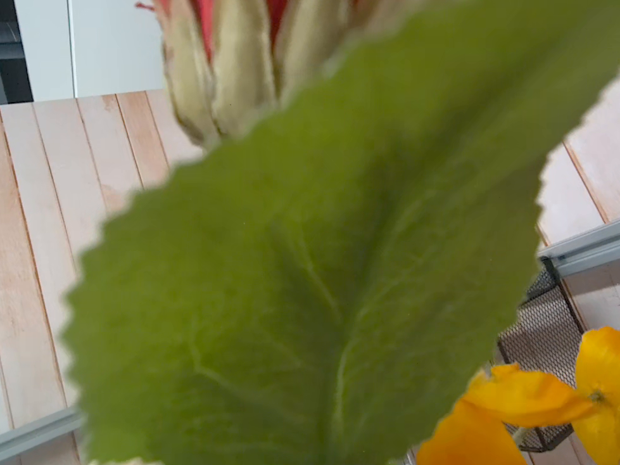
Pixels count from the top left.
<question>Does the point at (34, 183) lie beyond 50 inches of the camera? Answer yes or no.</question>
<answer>No.</answer>
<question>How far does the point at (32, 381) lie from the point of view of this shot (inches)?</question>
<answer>Roughly 24.3 inches.</answer>
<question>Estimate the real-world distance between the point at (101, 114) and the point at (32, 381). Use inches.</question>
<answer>17.5 inches</answer>
